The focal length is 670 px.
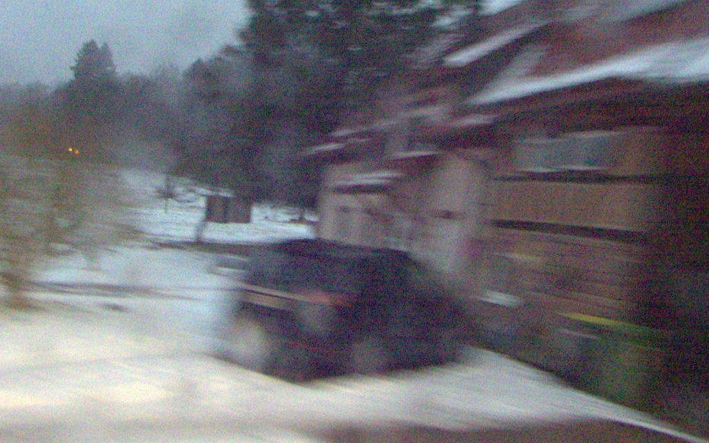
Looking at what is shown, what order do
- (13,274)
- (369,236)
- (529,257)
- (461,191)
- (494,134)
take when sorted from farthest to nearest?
(369,236)
(461,191)
(494,134)
(529,257)
(13,274)

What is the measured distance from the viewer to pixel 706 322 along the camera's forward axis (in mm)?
9380

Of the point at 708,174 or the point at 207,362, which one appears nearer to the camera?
the point at 207,362

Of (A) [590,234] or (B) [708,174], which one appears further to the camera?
(A) [590,234]

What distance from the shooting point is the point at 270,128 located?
26404 mm

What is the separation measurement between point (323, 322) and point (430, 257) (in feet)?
28.6

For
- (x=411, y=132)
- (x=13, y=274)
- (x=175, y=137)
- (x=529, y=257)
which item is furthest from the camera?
(x=175, y=137)

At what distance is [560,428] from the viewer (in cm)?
774

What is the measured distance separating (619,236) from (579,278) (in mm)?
964

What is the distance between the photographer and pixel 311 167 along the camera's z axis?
24.5m

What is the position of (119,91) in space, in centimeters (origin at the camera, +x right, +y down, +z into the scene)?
(-685, -363, 1926)

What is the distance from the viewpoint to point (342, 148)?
21036 millimetres

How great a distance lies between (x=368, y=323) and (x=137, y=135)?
4.67 m

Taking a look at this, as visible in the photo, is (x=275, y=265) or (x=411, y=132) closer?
(x=275, y=265)

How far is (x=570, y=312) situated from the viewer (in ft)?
38.1

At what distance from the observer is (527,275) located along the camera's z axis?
12799 mm

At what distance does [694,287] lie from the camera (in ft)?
31.7

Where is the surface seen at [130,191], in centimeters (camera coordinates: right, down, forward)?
(-314, -41, 924)

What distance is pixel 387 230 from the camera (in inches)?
735

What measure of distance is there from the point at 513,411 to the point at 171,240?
26.0m

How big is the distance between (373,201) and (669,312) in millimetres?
10718

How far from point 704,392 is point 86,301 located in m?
9.44

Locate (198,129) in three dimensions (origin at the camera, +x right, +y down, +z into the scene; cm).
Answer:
(-656, -370, 2800)
